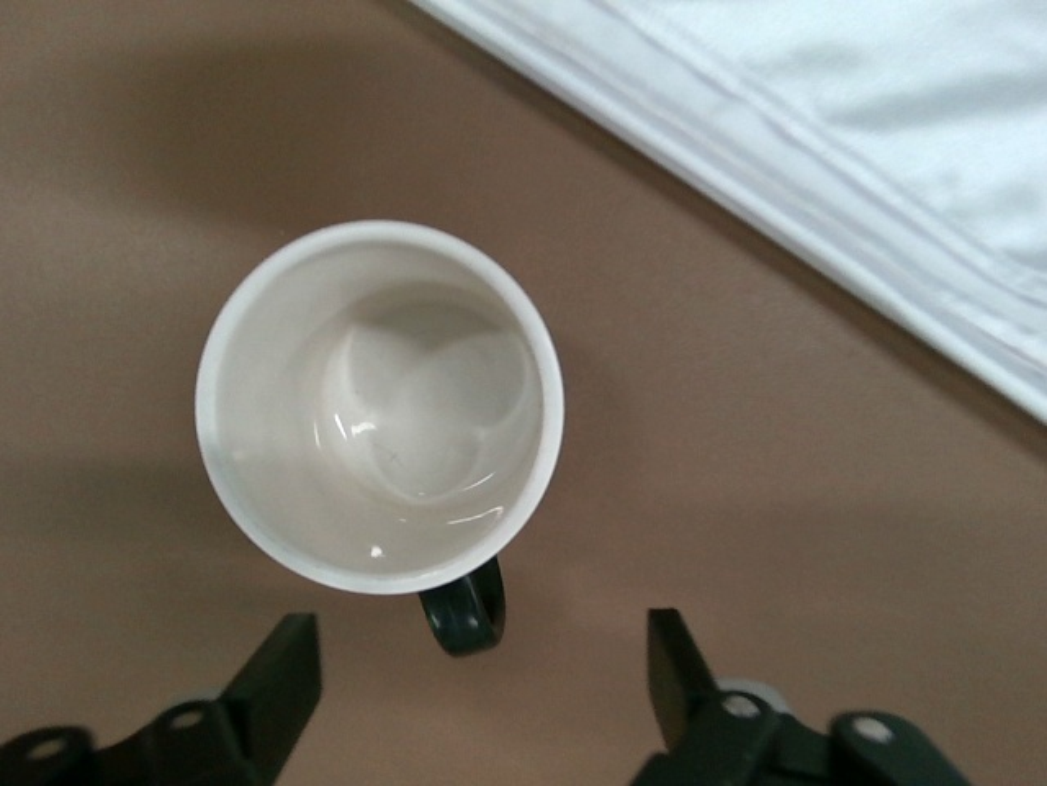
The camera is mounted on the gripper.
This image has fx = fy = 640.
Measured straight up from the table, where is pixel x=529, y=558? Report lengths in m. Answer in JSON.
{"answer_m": 0.000}
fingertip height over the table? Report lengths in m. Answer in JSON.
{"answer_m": 0.080}
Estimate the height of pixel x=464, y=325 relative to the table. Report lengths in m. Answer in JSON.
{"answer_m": 0.022}
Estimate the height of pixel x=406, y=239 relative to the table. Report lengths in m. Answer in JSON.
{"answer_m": 0.099}
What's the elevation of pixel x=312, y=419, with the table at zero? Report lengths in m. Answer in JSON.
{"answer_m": 0.040}
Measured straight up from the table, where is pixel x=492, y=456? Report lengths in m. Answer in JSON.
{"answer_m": 0.020}
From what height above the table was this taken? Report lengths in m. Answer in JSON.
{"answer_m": 0.243}
